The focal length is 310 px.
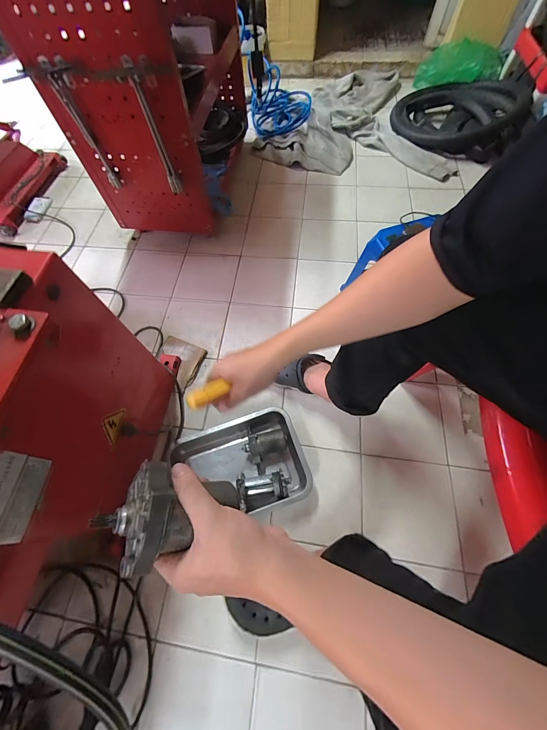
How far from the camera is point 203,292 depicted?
100.2 cm

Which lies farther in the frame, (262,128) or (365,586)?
(262,128)

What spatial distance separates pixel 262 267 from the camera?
103.4 centimetres

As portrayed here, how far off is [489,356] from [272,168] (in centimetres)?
124.2

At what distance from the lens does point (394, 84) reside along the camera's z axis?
4.971 feet

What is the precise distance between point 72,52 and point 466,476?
4.272ft

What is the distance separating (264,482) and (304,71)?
212.7 cm

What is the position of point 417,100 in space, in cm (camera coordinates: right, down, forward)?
(70.5, -131.0, 137.3)

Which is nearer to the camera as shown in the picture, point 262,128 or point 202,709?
point 202,709

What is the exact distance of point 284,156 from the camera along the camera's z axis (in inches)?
49.68

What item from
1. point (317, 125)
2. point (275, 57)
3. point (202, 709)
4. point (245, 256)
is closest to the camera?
point (202, 709)

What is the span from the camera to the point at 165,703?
0.670 metres

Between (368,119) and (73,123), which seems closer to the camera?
(73,123)

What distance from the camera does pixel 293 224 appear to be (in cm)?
111.4

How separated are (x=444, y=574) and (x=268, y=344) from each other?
66.1cm

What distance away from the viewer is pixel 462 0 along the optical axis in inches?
52.47

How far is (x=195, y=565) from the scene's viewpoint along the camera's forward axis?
0.805 ft

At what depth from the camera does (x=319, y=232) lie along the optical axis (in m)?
1.092

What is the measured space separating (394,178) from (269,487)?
126.8 centimetres

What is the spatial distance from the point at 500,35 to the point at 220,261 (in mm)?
2139

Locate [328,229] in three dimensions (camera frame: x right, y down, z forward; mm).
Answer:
(202, -518, 1098)

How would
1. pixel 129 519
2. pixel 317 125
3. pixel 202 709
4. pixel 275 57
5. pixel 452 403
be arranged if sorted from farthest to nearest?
pixel 275 57 > pixel 317 125 > pixel 452 403 > pixel 202 709 > pixel 129 519

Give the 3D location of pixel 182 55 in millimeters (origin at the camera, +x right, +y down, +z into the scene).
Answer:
(-337, -1151, 975)
